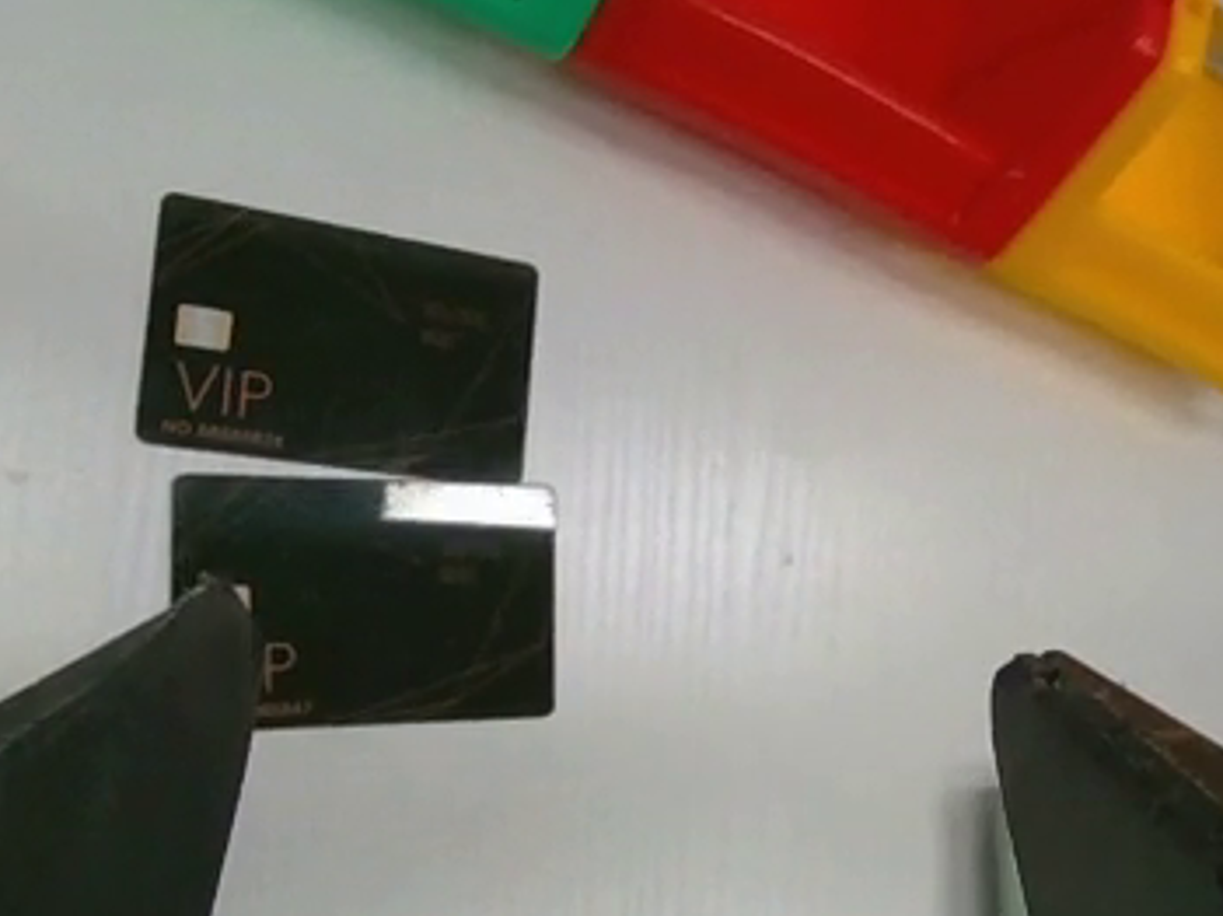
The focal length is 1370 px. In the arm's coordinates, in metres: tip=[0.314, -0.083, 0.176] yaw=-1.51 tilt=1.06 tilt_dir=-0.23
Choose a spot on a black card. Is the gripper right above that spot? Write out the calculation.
Black card: at (323, 344)
Spot straight below the gripper: (298, 676)
Error right in the image: about 0.002 m
Error up in the image: about 0.072 m
Image right, in the arm's axes = (cos(yaw), sin(yaw)) = (cos(-1.51), sin(-1.51)) = (0.061, -0.998)
Image up, in the arm's axes = (-sin(yaw), cos(yaw)) = (0.998, 0.061)
Move = error right * image right + error up * image up = 0.002 * (0.061, -0.998) + 0.072 * (0.998, 0.061) = (0.072, 0.002) m
New position = tip + move = (0.314, -0.083) + (0.072, 0.002) = (0.386, -0.081) m
Distance to move = sqrt(0.072^2 + 0.002^2) = 0.072 m
Lined up (within 0.02 m)? 0.072 >= 0.02, so no
